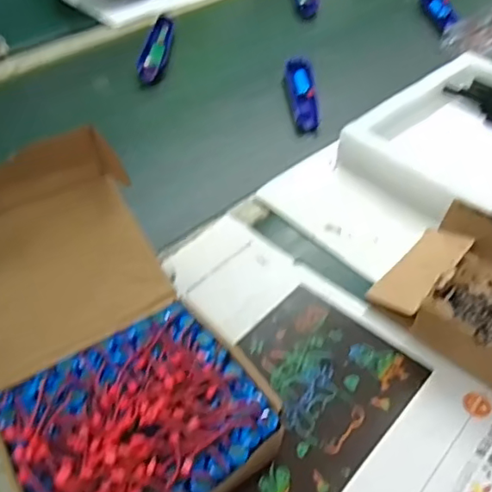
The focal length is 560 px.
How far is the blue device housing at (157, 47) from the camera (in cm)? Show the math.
Opposite edges: (168, 17), (144, 87)
Actual size ≈ 10.9 cm
Size in the image = √((168 - 144)² + (87 - 17)²) = 74 px
Depth = focal length × actual size / size in the image = 560 × 10.9 / 74 = 82.5 cm
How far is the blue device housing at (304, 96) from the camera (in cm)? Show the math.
Opposite edges: (296, 57), (307, 134)
Actual size ≈ 10.7 cm
Size in the image = √((307 - 296)² + (134 - 57)²) = 78 px
Depth = focal length × actual size / size in the image = 560 × 10.7 / 78 = 76.8 cm
